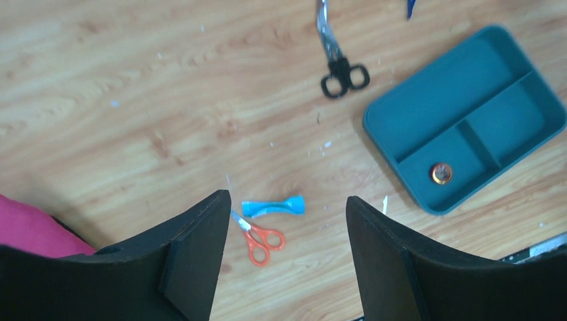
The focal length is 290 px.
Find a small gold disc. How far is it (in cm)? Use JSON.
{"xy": [440, 172], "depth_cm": 35.7}
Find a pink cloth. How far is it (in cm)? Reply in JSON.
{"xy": [27, 228], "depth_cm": 29.7}
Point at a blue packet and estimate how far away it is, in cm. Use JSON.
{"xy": [273, 206], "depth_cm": 34.9}
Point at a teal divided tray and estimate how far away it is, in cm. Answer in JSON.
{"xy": [462, 100], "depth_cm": 37.0}
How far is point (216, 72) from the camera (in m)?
0.366
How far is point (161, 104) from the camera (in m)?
0.362
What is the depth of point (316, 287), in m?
0.351
